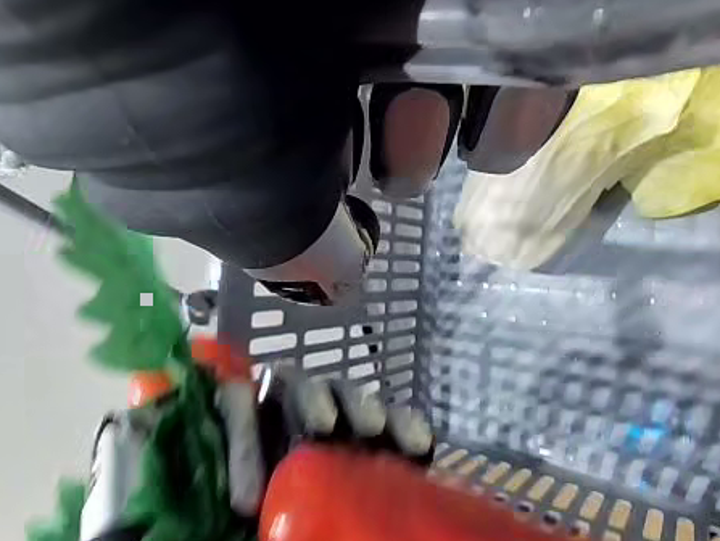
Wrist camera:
* **more remote of the spot at pixel (x=545, y=100) and the spot at pixel (x=593, y=206):** spot at pixel (x=593, y=206)
* **further back: the spot at pixel (x=590, y=78) or the spot at pixel (x=709, y=165):** spot at pixel (x=709, y=165)
* **farther one between the spot at pixel (x=434, y=390) and the spot at pixel (x=608, y=295):** spot at pixel (x=434, y=390)
* **viewer distance to the spot at pixel (x=503, y=311) (metres):** 0.35
* **the spot at pixel (x=590, y=78) to the spot at pixel (x=608, y=295) straight line (metres):** 0.28
* **distance from the spot at pixel (x=709, y=165) to the spot at pixel (x=593, y=206) (metres):** 0.06
